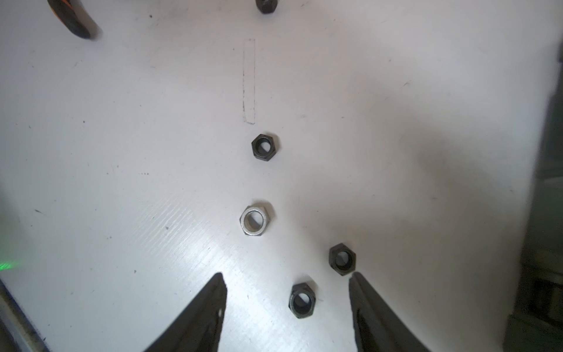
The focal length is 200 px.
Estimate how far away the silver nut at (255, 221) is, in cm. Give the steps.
Real size ≈ 2.5 cm
Edge pixels: (240, 221), (269, 221)
Size in the image = 269 - 240 = 29 px
Depth = focal length × real size / size in the image = 200 × 2.5 / 29 = 17.2 cm
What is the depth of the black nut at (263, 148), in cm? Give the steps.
Real size ≈ 2.4 cm
Edge pixels: (260, 134), (266, 160)
Size in the image = √((266 - 260)² + (160 - 134)²) = 27 px
Depth = focal length × real size / size in the image = 200 × 2.4 / 27 = 17.8 cm
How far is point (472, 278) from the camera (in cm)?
16.7
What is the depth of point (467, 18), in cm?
20.6
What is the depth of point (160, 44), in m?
0.212
